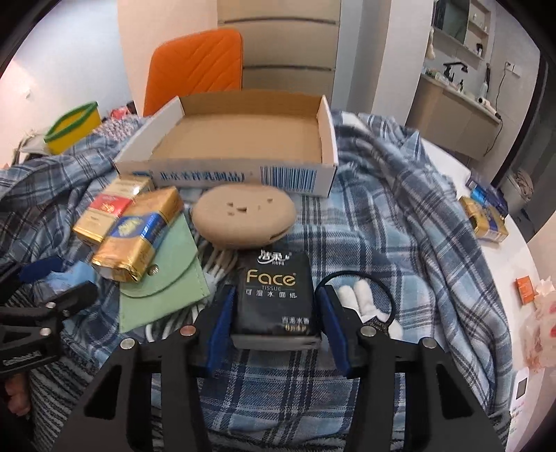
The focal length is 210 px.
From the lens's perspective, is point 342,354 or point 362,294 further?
point 362,294

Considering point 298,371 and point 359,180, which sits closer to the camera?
point 298,371

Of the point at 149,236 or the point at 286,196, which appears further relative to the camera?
the point at 286,196

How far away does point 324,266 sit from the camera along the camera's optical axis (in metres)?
0.158

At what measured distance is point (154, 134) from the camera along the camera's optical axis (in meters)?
0.243

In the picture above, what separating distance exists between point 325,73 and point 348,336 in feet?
3.383

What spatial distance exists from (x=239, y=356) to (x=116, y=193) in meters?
0.191

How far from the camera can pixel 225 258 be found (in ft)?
0.494

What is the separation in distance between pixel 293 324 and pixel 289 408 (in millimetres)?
61

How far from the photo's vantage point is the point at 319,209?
0.193 metres

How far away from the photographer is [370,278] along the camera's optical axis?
0.147 m

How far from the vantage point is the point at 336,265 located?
15.7 cm

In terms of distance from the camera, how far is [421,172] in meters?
0.190

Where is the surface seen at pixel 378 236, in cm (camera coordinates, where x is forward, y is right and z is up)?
(16.7, 8.5, -0.2)

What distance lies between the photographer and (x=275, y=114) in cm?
29.7

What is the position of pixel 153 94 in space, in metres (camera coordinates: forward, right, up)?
(0.492, -0.403, 0.453)

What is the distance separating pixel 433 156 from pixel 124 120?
0.590 meters
